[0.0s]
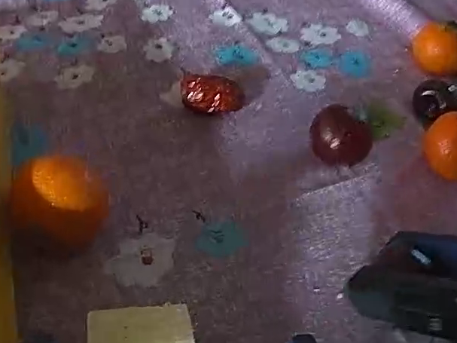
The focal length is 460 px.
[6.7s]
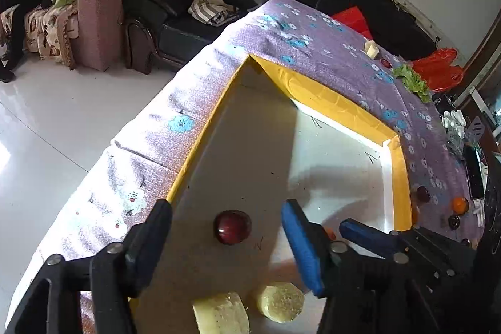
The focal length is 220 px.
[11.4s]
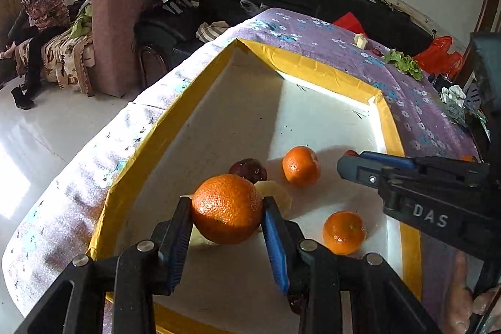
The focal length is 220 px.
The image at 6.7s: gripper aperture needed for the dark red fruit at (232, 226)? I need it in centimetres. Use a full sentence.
In reality, the dark red fruit at (232, 226) is 2.6 centimetres wide.
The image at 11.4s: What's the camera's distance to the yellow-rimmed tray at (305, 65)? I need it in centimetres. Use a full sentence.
The estimated depth of the yellow-rimmed tray at (305, 65) from the camera is 28.6 centimetres.
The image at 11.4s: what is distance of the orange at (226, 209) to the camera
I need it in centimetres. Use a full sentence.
From where the picture was taken, the orange at (226, 209) is about 10.0 centimetres away.
